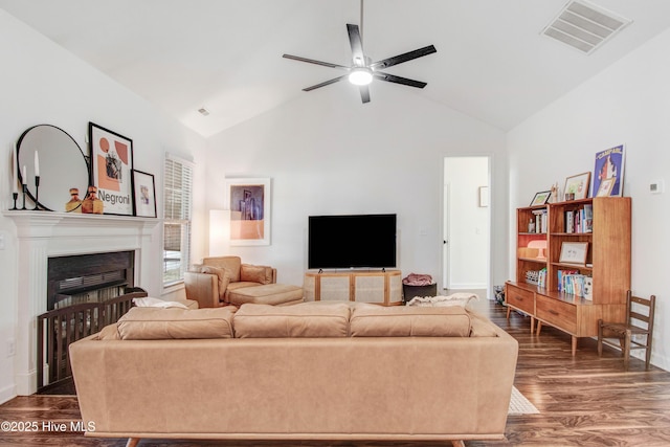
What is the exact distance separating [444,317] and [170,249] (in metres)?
4.11

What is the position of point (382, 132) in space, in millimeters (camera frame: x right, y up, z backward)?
(793, 1517, -5844)

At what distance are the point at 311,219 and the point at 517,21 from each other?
357 centimetres

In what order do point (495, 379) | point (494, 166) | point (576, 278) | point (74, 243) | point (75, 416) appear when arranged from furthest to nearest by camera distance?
1. point (494, 166)
2. point (576, 278)
3. point (74, 243)
4. point (75, 416)
5. point (495, 379)

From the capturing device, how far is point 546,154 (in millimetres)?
4605

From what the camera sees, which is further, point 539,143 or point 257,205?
point 257,205

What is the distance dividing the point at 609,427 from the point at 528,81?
12.1ft

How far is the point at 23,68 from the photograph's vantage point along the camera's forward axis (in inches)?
103

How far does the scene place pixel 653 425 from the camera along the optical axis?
2.14m

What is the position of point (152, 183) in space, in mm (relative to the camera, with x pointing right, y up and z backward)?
(-2229, 485, -4281)

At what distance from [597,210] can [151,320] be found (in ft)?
12.2

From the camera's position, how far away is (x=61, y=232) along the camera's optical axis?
285 cm

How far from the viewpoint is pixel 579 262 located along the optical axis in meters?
3.63

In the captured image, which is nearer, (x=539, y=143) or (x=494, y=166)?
(x=539, y=143)

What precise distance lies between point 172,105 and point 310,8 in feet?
6.95

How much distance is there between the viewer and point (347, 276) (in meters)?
5.27

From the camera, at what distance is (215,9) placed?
3289 millimetres

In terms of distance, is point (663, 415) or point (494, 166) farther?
point (494, 166)

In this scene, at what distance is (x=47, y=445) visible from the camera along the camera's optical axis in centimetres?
194

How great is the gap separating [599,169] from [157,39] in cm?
458

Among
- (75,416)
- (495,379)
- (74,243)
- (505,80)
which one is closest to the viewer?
(495,379)

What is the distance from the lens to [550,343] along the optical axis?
3.65m

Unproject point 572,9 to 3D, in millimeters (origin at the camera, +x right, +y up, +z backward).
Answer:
(2013, 1813, -2979)
